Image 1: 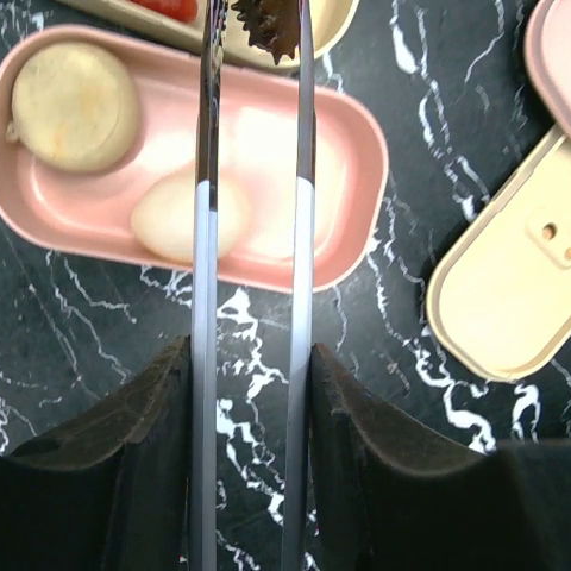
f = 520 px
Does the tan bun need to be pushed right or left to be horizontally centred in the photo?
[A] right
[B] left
A
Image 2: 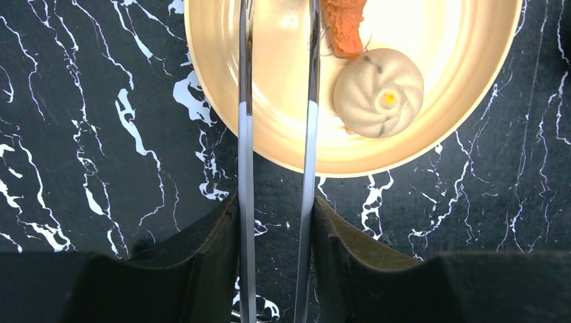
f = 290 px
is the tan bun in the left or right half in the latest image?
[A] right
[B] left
A
